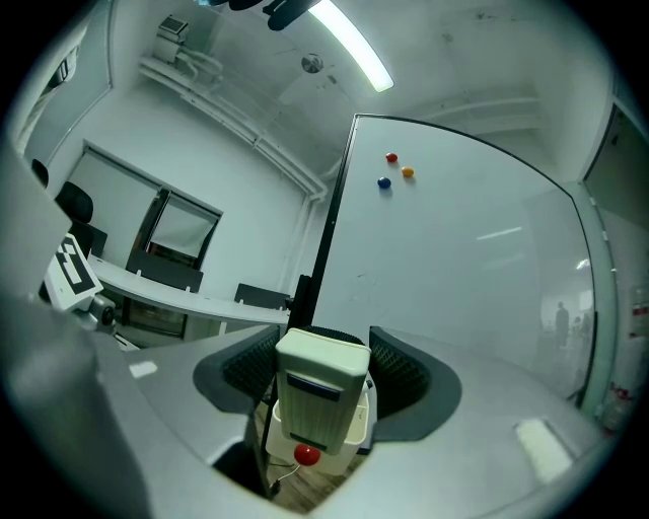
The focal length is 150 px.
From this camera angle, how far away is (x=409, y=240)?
0.269m

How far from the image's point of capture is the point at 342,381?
0.251ft

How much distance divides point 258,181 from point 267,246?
0.954 meters

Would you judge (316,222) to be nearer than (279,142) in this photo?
No

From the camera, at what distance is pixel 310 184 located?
231.7 cm

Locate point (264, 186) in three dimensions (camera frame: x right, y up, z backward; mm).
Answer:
(-904, 1019, -2048)

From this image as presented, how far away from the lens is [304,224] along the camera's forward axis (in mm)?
2521

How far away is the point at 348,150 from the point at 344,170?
0.269ft

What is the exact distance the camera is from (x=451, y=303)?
22.1 centimetres

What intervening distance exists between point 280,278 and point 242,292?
0.606 m

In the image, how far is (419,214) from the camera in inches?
11.08

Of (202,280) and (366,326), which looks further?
(202,280)

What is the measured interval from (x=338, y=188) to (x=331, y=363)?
33.4 centimetres

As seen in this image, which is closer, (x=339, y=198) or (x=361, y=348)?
(x=361, y=348)

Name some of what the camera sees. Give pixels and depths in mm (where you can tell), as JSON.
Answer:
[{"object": "eraser", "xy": [321, 391], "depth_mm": 77}, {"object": "whiteboard box", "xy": [356, 432]}]

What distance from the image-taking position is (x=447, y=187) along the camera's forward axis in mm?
290

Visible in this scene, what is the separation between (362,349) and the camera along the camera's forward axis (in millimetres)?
97

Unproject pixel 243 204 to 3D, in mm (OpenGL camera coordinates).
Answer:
(-1101, 689, -1863)
